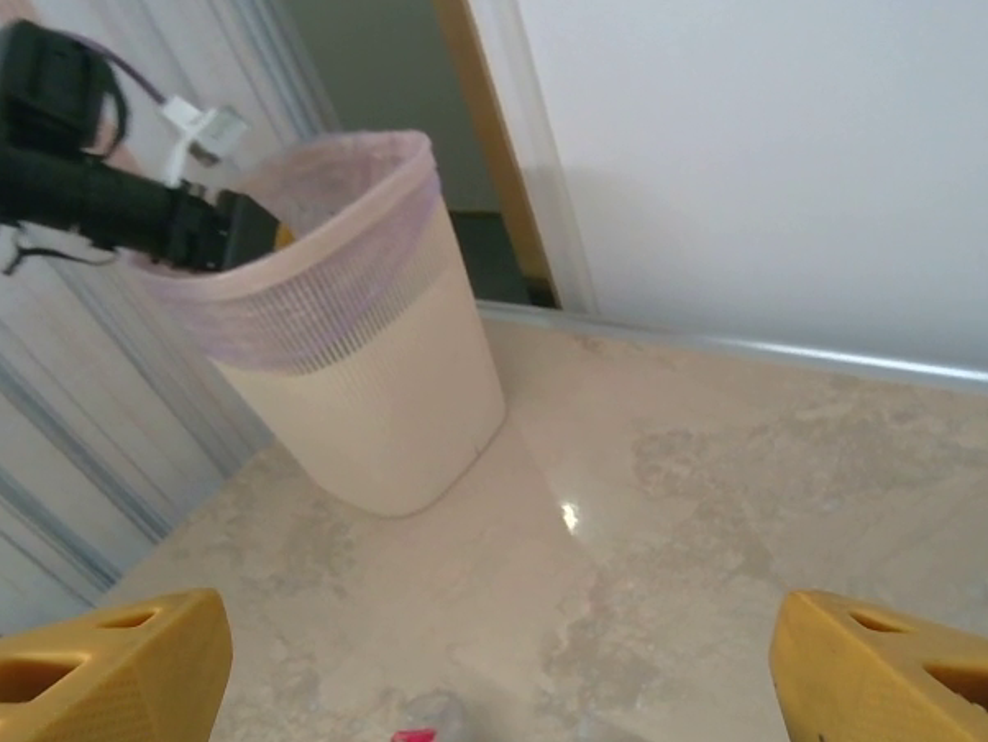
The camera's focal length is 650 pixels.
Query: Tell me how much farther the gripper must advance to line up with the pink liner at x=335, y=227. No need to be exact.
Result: About 16 inches
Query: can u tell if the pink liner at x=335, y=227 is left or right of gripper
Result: Left
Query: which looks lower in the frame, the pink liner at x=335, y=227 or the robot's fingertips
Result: The robot's fingertips
